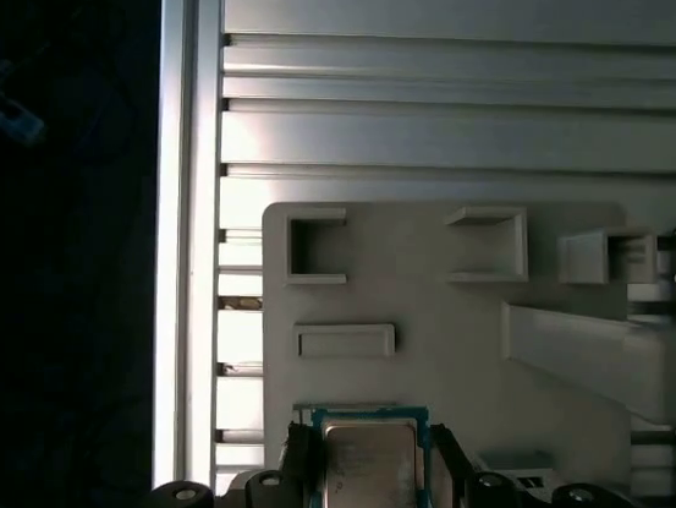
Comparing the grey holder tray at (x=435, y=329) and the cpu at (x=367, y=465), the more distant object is the grey holder tray.
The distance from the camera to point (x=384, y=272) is 29 cm.
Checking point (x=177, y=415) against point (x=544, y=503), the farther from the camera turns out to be point (x=177, y=415).
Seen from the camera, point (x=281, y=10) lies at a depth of 30 cm.
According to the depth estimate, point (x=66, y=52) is 115 cm from the camera.
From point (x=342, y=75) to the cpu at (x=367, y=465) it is 23 cm.
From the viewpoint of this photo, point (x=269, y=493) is 11 cm away.
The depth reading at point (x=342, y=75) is 30 cm.
